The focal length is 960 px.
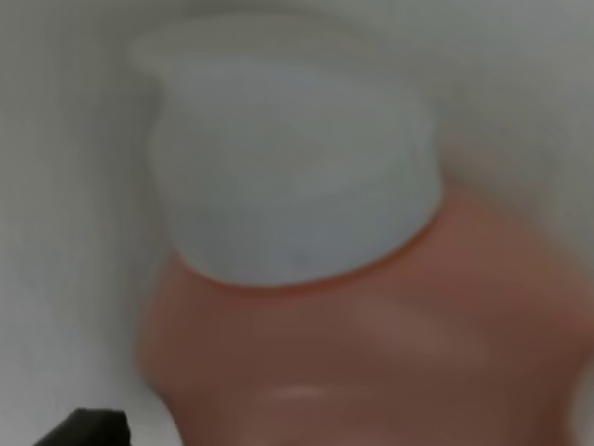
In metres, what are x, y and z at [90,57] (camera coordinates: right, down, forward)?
(-0.021, -0.017, 0.100)

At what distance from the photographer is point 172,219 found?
0.357 feet

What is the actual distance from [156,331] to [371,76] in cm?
4.0

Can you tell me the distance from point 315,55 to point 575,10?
2.7 cm

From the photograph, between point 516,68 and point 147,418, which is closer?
point 516,68

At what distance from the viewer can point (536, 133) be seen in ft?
0.345

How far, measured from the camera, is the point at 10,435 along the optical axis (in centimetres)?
12.6

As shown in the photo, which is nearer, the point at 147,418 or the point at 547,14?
the point at 547,14

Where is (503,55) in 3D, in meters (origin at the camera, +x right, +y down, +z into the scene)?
(0.022, -0.018, 0.100)

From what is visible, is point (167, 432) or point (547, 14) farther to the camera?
point (167, 432)

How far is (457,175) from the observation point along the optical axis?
0.108 m

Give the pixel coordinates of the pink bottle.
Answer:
(393, 418)

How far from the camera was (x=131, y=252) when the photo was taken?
0.371 ft

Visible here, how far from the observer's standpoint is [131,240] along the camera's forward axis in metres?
0.112

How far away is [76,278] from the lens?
0.115 m

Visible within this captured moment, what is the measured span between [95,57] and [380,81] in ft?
0.096

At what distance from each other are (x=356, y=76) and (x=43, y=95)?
0.032m

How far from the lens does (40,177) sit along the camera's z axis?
0.107 m
